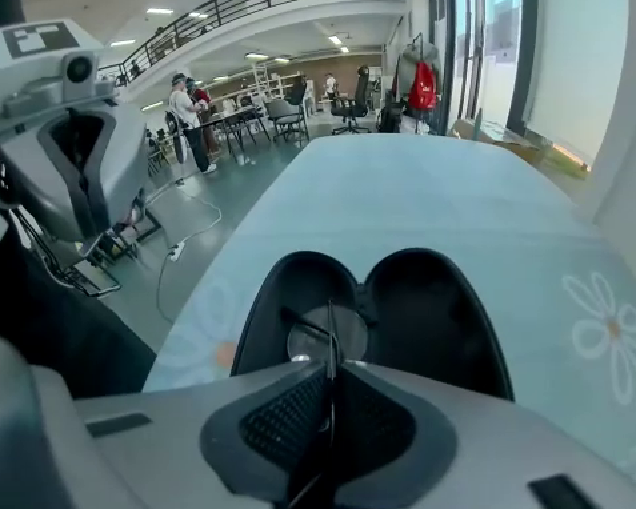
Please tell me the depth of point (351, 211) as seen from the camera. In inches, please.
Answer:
About 9.8 inches from the camera.
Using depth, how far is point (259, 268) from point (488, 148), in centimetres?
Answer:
I get 64.8 centimetres.
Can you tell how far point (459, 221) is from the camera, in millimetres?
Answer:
204 millimetres from the camera.
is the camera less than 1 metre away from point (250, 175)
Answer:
no
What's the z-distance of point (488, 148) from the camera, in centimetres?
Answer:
40.7 centimetres or so.
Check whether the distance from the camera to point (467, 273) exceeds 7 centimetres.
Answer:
yes
